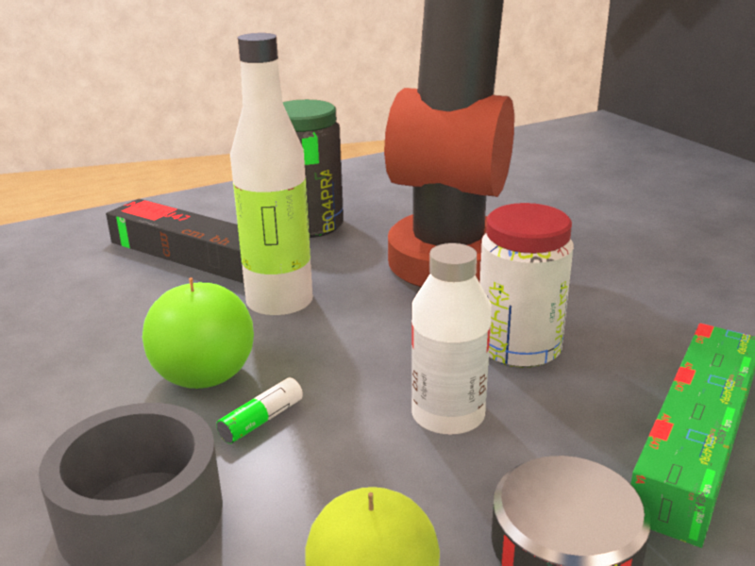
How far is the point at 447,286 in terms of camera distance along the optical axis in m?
0.507

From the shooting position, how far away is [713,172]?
3.230ft

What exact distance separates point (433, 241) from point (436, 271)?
22.7 centimetres

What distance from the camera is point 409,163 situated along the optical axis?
2.278 ft

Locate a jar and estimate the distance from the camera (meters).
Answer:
(527, 282), 0.575 meters

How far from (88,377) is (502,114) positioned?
0.400 m

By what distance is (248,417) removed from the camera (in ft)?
1.784

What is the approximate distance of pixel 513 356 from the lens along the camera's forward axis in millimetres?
606

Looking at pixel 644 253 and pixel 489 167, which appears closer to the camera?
pixel 489 167

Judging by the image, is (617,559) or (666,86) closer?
(617,559)

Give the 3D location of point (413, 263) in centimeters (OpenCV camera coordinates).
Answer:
(3.3, -1.8, 72.3)

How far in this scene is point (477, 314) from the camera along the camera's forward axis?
1.676ft

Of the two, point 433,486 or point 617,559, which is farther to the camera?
point 433,486

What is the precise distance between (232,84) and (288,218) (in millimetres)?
2910

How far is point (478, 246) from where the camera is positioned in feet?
2.390

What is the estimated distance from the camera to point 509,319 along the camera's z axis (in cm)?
59.3

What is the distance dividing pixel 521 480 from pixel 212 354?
234 mm

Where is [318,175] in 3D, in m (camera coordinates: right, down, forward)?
(-0.059, -0.108, 0.799)
